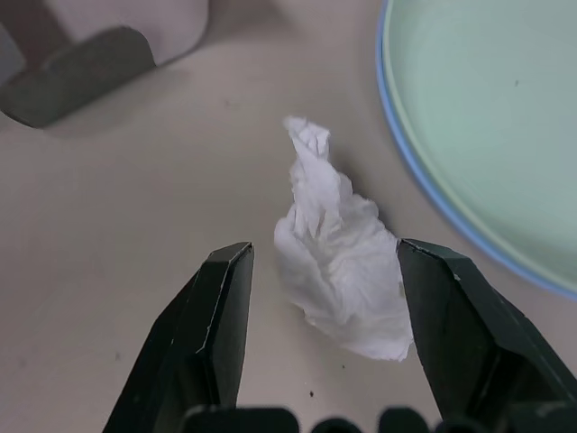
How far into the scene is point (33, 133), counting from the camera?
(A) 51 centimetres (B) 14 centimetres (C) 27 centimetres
B
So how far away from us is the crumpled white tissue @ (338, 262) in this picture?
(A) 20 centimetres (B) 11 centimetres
B
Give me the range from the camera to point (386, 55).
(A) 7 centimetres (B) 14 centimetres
B
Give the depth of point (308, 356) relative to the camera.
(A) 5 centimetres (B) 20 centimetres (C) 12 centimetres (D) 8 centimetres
C
